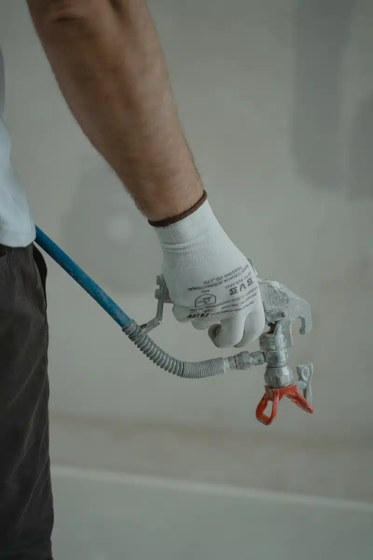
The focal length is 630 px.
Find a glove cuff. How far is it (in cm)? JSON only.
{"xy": [179, 215], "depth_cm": 74.9}
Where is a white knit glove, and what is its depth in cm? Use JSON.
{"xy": [210, 279], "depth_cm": 80.2}
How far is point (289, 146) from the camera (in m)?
1.185
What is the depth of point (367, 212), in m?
1.187
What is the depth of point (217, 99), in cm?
119.0
